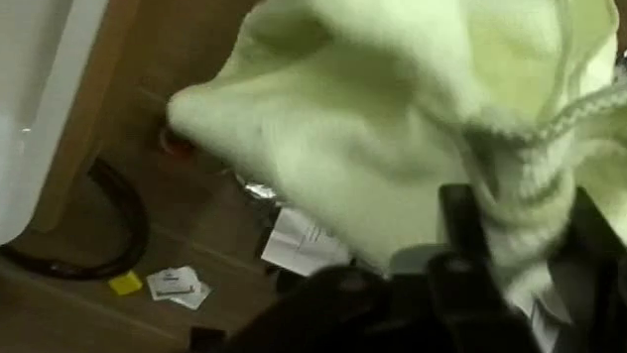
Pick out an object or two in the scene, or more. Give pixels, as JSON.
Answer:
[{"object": "towel", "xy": [360, 123]}]

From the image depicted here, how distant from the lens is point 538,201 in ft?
0.481

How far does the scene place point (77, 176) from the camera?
0.568m

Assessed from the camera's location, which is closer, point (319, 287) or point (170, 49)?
point (319, 287)

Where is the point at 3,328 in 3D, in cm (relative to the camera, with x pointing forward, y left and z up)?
(101.3, 40.3, -19.8)

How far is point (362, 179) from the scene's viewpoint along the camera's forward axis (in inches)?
7.22

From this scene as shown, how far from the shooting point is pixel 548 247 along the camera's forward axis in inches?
6.10

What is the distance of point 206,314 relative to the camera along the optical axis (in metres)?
0.982

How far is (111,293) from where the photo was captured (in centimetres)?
96.4

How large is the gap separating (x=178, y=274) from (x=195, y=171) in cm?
15.9

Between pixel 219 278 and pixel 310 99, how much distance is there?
2.556 ft

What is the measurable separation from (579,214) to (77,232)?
0.837 meters

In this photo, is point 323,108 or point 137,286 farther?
point 137,286

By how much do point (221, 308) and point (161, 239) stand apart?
132 mm

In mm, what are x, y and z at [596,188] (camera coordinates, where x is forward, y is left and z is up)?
(170, -68, -3)

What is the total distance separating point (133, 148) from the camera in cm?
84.1

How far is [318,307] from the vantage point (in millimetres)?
115

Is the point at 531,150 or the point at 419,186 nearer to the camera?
the point at 531,150
